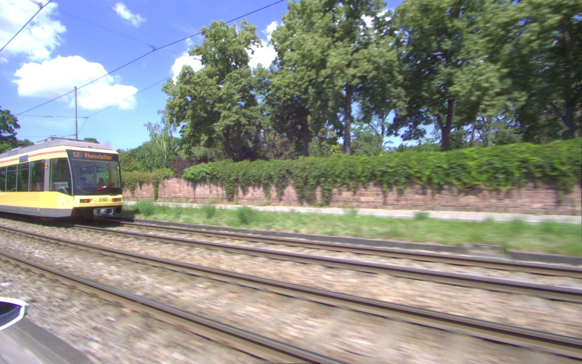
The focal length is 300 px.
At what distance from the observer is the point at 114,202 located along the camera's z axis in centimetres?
1185

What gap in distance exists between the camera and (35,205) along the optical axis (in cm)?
1272

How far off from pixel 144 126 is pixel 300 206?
43336mm

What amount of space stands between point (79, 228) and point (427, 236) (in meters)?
12.0

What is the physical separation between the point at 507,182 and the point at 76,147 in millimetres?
17419

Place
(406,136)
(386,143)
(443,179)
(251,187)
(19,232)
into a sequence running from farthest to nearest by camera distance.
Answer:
(386,143)
(406,136)
(251,187)
(443,179)
(19,232)

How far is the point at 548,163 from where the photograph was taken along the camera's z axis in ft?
38.4

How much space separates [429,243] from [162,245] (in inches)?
264

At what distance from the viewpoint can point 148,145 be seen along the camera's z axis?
4770 centimetres

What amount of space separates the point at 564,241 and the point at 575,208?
7.04 m

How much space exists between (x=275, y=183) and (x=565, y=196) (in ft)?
45.4

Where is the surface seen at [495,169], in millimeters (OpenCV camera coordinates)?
(8610, -721, 12531)

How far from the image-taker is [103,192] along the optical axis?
11721 millimetres

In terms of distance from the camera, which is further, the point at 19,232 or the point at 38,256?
the point at 19,232

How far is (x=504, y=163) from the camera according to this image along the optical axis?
12.4 m

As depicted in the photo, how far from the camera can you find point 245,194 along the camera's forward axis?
20.3 metres

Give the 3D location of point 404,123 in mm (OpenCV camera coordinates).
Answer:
(9732, -5292, 25560)

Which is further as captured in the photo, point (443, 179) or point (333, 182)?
point (333, 182)

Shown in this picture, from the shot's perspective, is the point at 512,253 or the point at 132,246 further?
the point at 132,246

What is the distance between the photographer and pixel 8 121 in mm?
57218

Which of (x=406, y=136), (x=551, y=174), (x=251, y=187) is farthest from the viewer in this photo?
(x=406, y=136)

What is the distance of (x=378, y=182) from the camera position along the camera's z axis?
15484 mm

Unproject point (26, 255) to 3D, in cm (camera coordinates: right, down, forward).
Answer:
(-618, 152, 694)
